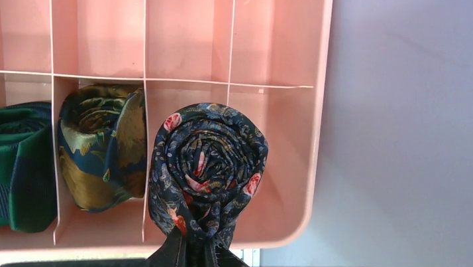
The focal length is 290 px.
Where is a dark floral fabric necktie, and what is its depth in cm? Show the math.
Location: (210, 149)
Opposite edges: (154, 150), (251, 197)
Size in pixels = √((251 − 154)² + (197 − 150)²) = 108 px
True size ≈ 4.9 cm
Depth = focal length × true size ÷ size in pixels = 290 × 4.9 ÷ 108 = 13.2 cm
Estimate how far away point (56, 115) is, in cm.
19.4
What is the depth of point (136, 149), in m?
0.20
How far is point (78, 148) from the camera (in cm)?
18.2
